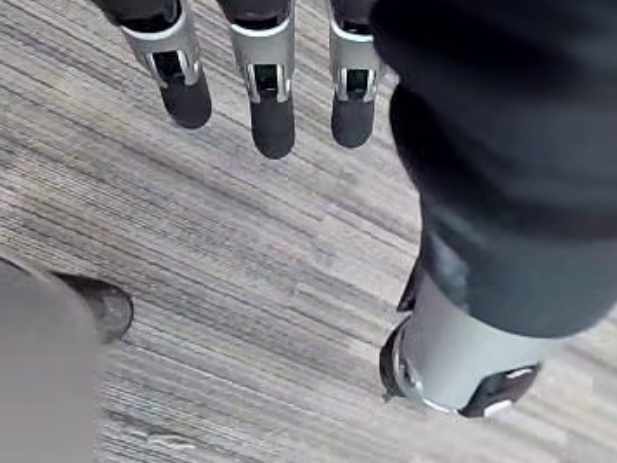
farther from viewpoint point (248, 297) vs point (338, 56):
Point (248, 297).
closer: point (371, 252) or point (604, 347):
Point (371, 252).
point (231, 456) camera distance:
24 inches.
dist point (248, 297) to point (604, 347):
22 inches.
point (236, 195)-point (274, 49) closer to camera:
Point (274, 49).
